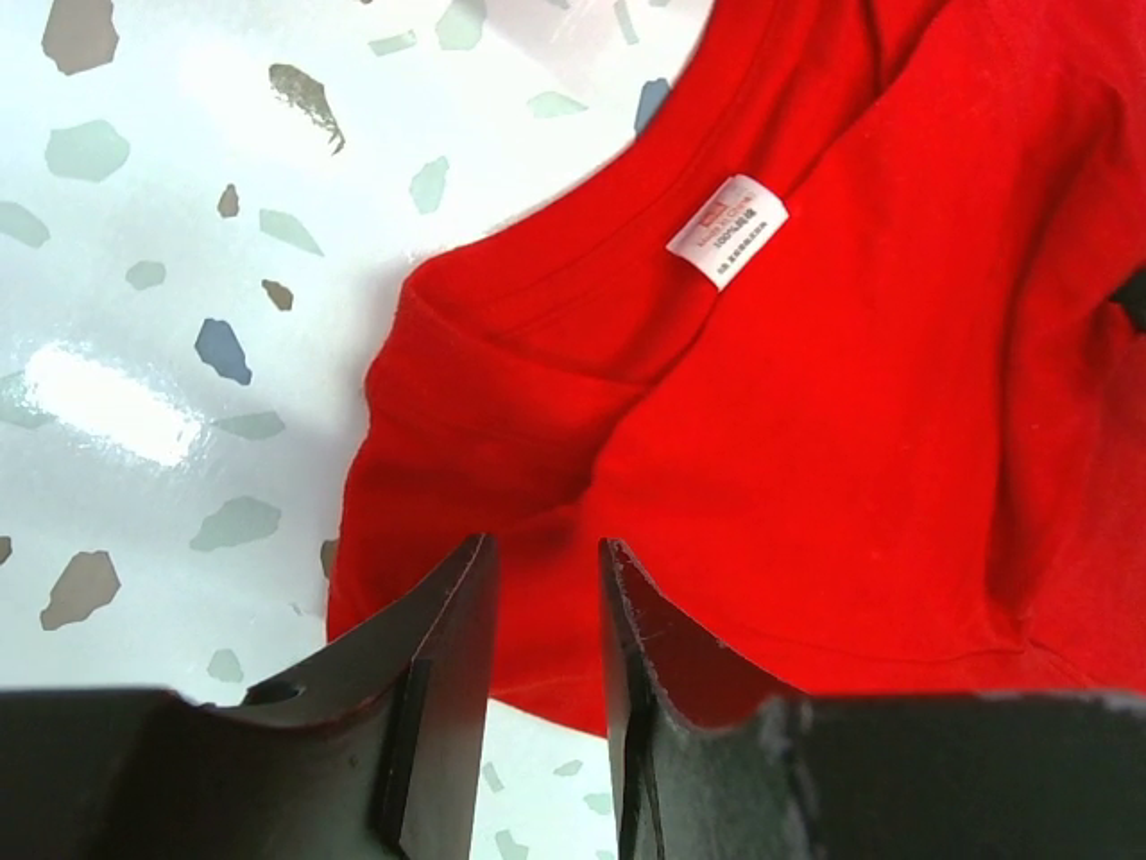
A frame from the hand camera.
(1) Ranking the small white neck label @ (x=742, y=215) and the red cloth @ (x=865, y=455) by distance from the camera, which comes out farther?
[1] the small white neck label
[2] the red cloth
Solution: 2
(2) Before I do anything, I need to know how wide the small white neck label @ (x=742, y=215) is.
[1] 45 mm
[2] 14 mm
[3] 80 mm
[4] 25 mm
Solution: 4
